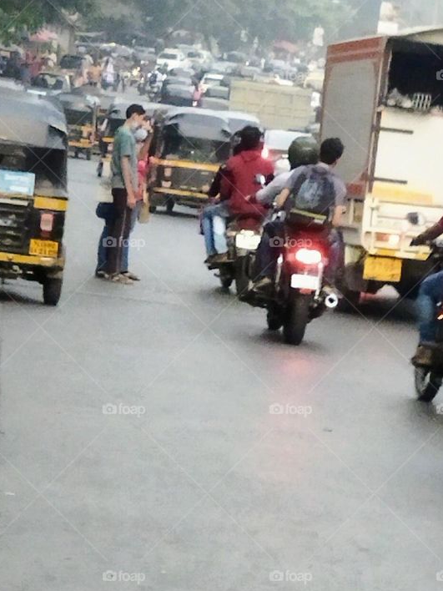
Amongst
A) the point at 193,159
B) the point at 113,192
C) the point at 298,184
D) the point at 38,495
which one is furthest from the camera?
the point at 193,159

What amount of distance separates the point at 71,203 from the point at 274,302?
16.7 metres

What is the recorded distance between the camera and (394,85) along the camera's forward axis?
21.8 m

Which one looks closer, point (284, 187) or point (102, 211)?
point (284, 187)

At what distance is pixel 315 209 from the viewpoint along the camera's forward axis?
16.4 metres

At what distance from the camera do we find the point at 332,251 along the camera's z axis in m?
16.7

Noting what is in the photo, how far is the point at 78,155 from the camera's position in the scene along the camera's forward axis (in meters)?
53.6

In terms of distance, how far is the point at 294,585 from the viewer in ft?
24.6

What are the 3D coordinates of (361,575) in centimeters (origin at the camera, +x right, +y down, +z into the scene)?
(56, 111, 780)

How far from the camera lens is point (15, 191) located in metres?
17.2

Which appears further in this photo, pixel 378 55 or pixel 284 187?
pixel 378 55

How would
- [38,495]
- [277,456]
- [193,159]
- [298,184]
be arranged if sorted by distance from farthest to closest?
[193,159]
[298,184]
[277,456]
[38,495]

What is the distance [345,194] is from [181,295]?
313cm

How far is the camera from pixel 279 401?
12706mm

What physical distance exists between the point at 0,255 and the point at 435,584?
9.72 m

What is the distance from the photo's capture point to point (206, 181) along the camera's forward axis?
113 ft

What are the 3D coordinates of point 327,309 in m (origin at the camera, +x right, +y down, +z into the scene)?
(0.96, 0.12, 17.94)

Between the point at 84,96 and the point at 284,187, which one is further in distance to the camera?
the point at 84,96

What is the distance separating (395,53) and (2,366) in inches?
379

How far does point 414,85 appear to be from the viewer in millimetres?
21898

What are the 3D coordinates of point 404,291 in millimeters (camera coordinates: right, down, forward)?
(2035, -43, 21982)

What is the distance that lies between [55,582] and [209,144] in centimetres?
2769

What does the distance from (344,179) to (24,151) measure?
5113mm
